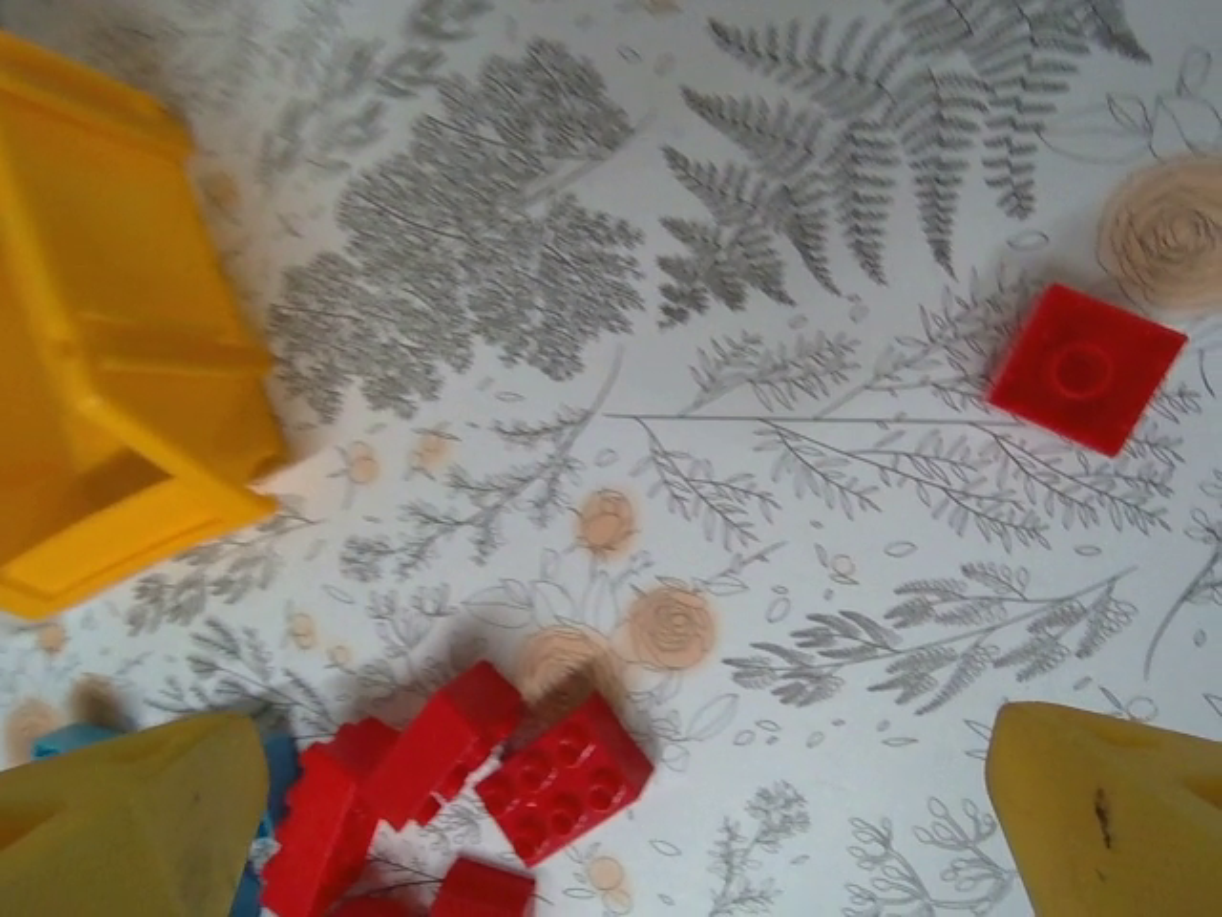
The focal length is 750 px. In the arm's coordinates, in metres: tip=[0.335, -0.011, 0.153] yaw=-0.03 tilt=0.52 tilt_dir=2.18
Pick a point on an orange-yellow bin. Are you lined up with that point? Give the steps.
Orange-yellow bin: at (138, 425)
Spot straight below the gripper: (770, 563)
Error right in the image ~ -0.168 m
Error up in the image ~ 0.045 m
Image right, in the arm's axes = (cos(yaw), sin(yaw)) = (cos(-0.03), sin(-0.03)) = (1.000, -0.030)
Image up, in the arm's axes = (-sin(yaw), cos(yaw)) = (0.030, 1.000)
Move = error right * image right + error up * image up = -0.168 * (1.000, -0.030) + 0.045 * (0.030, 1.000) = (-0.167, 0.050) m
Target = tip + move = (0.335, -0.011) + (-0.167, 0.050) = (0.168, 0.039) m
Length of the move = sqrt((-0.167)**2 + 0.050**2) = 0.174 m
Lined up (within 0.02 m)? 0.174 >= 0.02, so no
